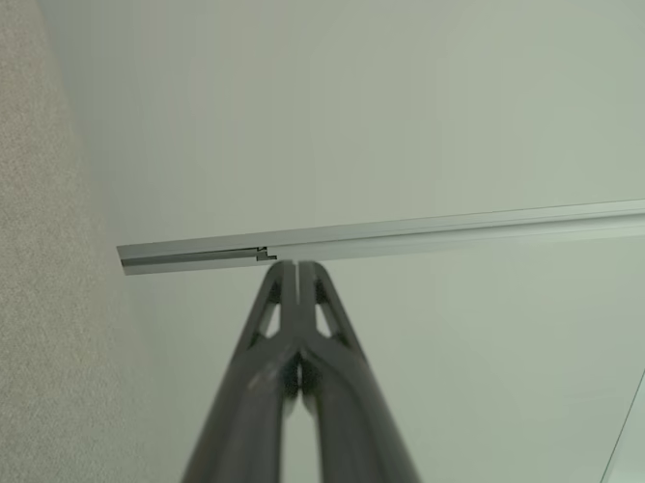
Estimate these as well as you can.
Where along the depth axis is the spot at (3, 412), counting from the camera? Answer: About 22.9cm.
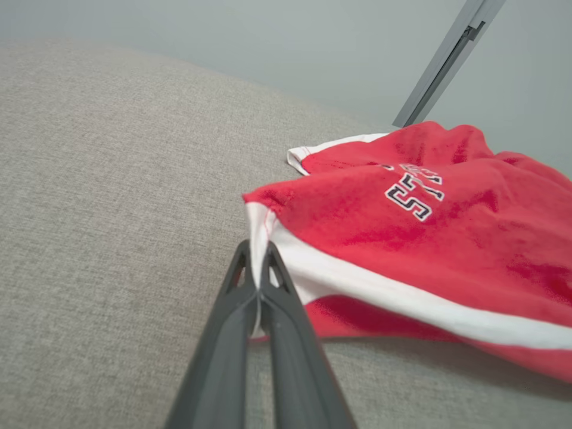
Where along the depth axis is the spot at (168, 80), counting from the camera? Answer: About 28.8cm.
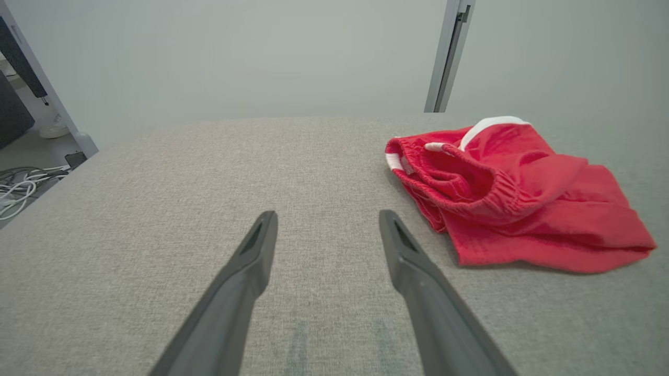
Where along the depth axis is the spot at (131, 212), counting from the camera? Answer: About 23.3cm.
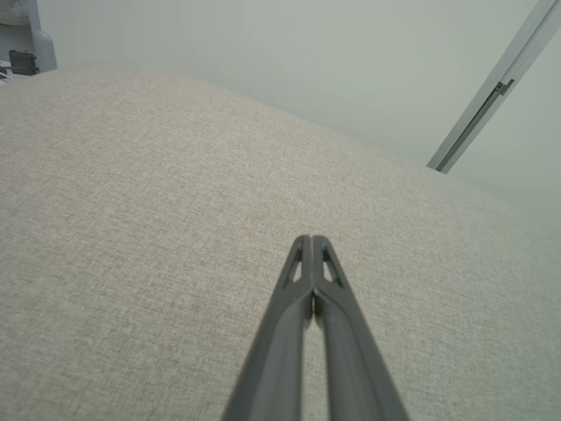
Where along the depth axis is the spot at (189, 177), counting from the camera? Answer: About 24.0cm.
